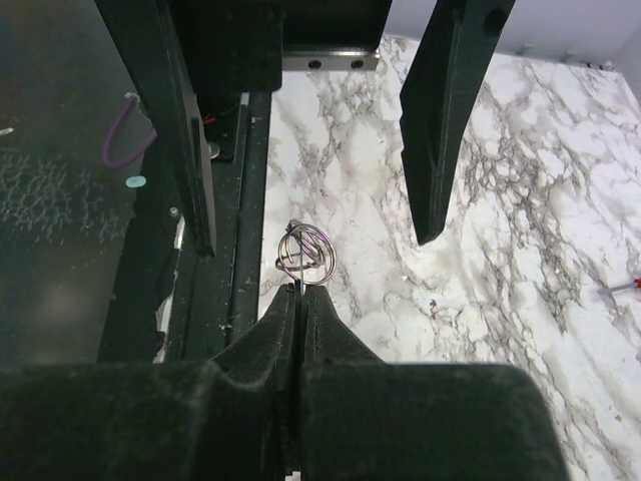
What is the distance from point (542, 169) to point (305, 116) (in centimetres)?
38.3

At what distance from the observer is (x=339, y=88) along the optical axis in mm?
628

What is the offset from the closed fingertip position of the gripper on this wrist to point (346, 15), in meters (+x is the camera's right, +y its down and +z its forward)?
(0.015, -0.118, 0.019)

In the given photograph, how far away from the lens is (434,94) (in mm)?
142

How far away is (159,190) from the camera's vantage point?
48.5 cm

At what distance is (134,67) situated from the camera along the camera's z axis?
0.383 ft

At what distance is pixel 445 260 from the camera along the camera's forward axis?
508mm

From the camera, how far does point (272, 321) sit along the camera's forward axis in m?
0.103

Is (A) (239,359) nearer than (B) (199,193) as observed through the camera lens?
Yes

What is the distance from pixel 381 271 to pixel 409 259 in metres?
0.043

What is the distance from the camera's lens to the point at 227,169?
520 millimetres

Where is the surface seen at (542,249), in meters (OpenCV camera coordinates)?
(0.305, 0.008, 0.544)

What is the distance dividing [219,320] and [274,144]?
0.849 ft

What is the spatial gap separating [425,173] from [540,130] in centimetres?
63.0

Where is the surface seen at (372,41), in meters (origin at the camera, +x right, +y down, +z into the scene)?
(0.022, -0.092, 0.178)

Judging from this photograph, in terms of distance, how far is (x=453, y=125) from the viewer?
0.455 ft

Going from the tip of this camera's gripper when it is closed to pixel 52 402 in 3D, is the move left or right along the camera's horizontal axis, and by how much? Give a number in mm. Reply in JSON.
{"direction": "left", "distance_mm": 16}

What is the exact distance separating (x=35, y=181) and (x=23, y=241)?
0.263 ft

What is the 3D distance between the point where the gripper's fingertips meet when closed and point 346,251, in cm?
34.3

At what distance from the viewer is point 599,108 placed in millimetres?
723

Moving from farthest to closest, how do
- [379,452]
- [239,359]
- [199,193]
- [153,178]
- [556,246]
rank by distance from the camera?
[556,246] > [153,178] > [199,193] > [239,359] > [379,452]

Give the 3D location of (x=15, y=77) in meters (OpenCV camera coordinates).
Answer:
(-0.421, -0.226, 0.530)

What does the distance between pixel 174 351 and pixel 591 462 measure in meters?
0.459

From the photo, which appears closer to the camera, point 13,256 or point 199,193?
point 199,193

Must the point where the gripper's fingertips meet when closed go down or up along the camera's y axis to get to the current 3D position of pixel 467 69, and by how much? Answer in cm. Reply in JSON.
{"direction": "up", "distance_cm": 7.8}

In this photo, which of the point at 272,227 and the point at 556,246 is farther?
the point at 556,246

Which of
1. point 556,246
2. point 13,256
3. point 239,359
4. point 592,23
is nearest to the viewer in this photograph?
point 239,359
